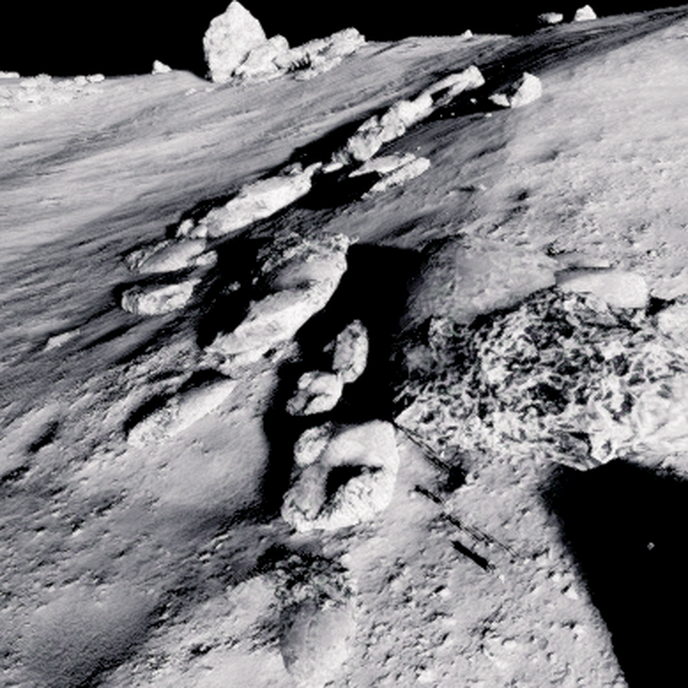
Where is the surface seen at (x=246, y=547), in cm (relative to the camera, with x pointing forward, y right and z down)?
(396, -71, 149)

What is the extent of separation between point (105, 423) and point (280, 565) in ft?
9.26

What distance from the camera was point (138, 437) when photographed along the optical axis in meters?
5.19

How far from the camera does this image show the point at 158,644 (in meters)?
3.29

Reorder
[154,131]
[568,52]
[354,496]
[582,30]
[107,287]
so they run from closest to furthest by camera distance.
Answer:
[354,496] < [107,287] < [568,52] < [582,30] < [154,131]

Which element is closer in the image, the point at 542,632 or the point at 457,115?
the point at 542,632

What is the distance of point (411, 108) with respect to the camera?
11748 mm

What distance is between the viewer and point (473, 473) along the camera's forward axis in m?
4.14

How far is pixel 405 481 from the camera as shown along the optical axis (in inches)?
164

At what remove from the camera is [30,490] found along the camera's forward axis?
5.11 meters

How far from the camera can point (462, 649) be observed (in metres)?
3.03

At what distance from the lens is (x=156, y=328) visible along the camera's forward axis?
23.3ft

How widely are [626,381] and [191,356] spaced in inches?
169

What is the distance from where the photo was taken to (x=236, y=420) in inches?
203

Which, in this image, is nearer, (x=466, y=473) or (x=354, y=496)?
(x=354, y=496)

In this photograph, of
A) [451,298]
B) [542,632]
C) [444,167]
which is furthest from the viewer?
[444,167]

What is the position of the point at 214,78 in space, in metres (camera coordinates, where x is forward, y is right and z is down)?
(30.24, -6.41, -12.85)

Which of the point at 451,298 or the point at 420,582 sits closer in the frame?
the point at 420,582

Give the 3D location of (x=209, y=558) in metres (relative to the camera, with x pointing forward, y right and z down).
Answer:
(3.92, -0.98, 1.56)

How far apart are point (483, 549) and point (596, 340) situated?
1567 mm

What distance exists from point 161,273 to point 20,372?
9.06 feet

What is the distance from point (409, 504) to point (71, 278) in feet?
28.2

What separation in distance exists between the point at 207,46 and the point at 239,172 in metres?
19.4
